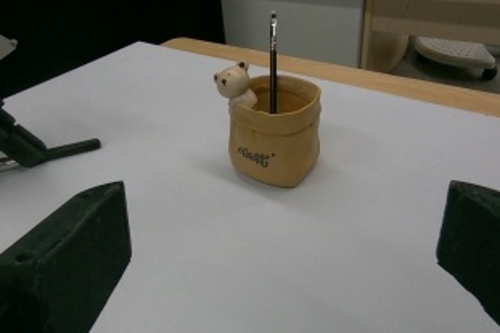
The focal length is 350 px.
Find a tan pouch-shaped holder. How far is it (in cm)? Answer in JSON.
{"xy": [275, 132], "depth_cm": 27.7}
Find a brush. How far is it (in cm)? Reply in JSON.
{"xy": [63, 148], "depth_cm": 39.0}
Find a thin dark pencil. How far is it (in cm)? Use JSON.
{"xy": [272, 53], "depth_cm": 31.3}
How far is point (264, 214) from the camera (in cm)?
29.3
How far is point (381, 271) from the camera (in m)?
0.239
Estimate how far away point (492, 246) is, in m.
0.078
